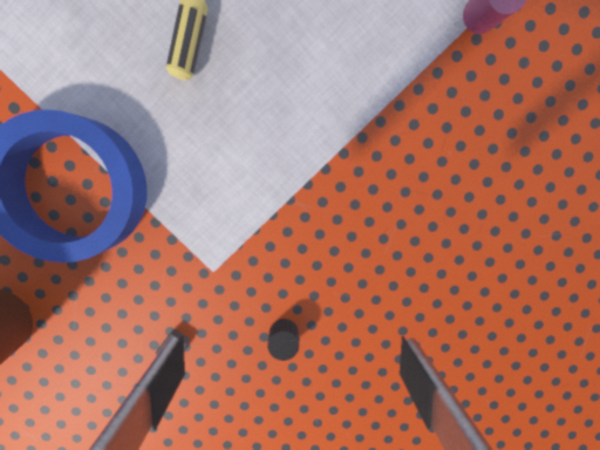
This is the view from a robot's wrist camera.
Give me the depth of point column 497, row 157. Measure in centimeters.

That's 25.9 cm.

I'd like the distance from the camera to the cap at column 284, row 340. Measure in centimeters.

It's about 25.3 cm away.

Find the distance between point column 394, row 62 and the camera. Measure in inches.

That's 9.7 in.

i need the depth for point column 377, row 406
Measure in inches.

Looks like 11.4 in.

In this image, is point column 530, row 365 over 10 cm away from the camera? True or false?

True.

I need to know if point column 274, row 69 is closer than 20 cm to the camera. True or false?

False.

